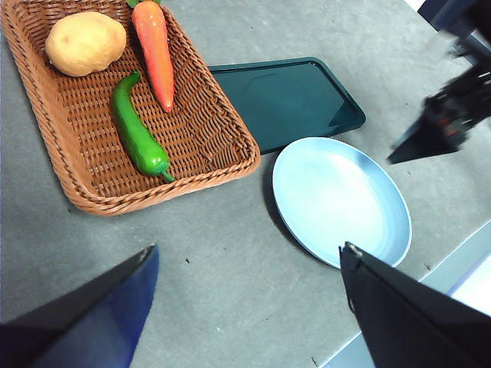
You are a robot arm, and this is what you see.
**Question:** In a left-to-right scan of the image, is the green pepper at (x=147, y=153) met before or after the midpoint?
**Answer:** before

**Question:** Rotating the picture 90 degrees counterclockwise, which would sit farther left, the carrot or the green pepper at (x=147, y=153)?
**Answer:** the carrot

**Question:** If someone viewed this photo upside down, would the carrot look lower than the green pepper at (x=147, y=153) to them?
**Answer:** yes

**Question:** If the image were rotated a full 360 degrees, which side would the carrot be on, right or left?
**Answer:** left

